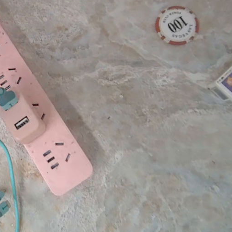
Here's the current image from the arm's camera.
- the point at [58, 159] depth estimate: 30.3 cm
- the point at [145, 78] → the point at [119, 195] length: 11.4 cm
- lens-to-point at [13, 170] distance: 32.0 cm
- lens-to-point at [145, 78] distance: 35.7 cm
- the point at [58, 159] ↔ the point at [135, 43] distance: 14.6 cm
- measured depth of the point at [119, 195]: 33.6 cm
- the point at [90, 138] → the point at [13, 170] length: 8.6 cm
